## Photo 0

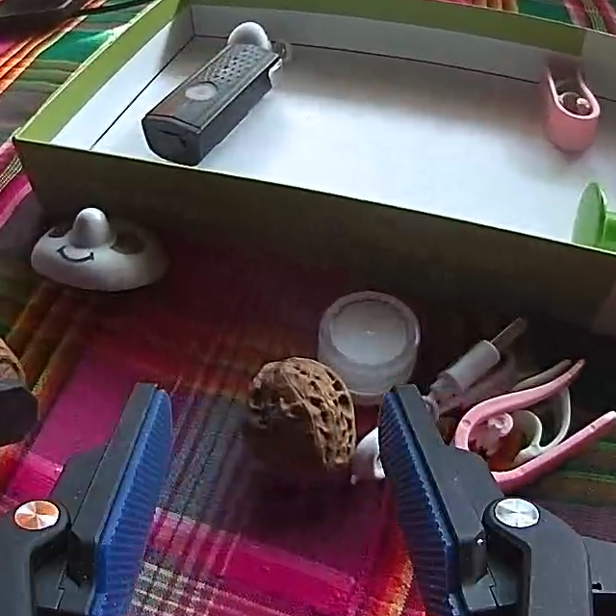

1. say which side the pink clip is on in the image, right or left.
right
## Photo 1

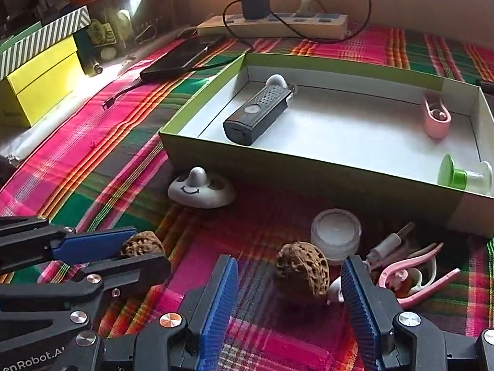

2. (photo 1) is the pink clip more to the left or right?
right
